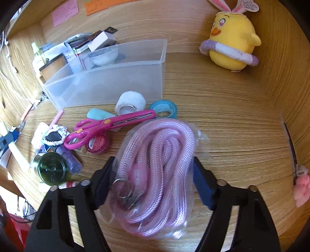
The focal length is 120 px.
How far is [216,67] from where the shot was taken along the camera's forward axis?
10.22 inches

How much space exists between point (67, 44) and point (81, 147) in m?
0.31

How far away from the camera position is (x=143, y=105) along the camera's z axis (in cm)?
15.7

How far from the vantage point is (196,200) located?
0.317 feet

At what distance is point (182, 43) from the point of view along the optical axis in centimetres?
31.1

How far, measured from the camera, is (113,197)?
0.09m

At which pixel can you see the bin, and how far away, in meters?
[108,81], 0.157 meters

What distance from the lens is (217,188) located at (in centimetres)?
6.5

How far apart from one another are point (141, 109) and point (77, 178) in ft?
0.41

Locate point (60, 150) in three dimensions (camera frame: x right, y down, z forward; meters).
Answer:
(-0.124, 0.029, 0.124)

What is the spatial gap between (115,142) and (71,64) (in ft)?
0.89

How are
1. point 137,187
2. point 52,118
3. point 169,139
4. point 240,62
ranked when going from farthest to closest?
1. point 52,118
2. point 240,62
3. point 169,139
4. point 137,187

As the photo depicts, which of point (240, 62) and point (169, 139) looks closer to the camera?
point (169, 139)

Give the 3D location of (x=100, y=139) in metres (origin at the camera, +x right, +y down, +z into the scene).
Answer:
(-0.065, 0.013, 0.141)

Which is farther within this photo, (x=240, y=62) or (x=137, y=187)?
(x=240, y=62)

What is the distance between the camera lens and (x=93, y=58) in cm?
27.1

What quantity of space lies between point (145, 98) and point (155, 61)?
6.4 cm

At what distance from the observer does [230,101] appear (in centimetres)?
17.5
